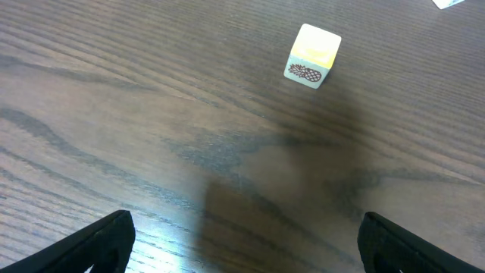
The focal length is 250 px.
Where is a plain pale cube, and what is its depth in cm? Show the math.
Pixel: (317, 42)
Endpoints: (301, 82), (322, 30)
Size in pixels = √((322 - 301)² + (82 - 30)²) = 56 px
Physical size ≈ 4.0 cm
Distance = focal length × physical size / size in pixels = 250 × 4.0 / 56 = 17.9 cm
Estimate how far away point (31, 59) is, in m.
0.196
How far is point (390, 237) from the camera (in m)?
0.075
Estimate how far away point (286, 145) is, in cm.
18.1
